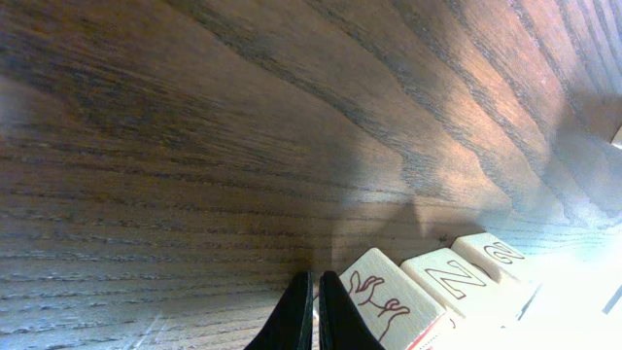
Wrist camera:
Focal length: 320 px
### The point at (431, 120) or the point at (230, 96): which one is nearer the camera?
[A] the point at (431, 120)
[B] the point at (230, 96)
[B] the point at (230, 96)

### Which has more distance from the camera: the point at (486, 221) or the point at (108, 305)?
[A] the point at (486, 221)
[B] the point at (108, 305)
[A] the point at (486, 221)

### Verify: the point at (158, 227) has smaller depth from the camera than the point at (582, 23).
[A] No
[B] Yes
[B] Yes

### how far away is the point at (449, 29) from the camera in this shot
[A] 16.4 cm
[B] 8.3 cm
[B] 8.3 cm

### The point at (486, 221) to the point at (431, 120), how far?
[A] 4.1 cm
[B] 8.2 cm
[B] 8.2 cm

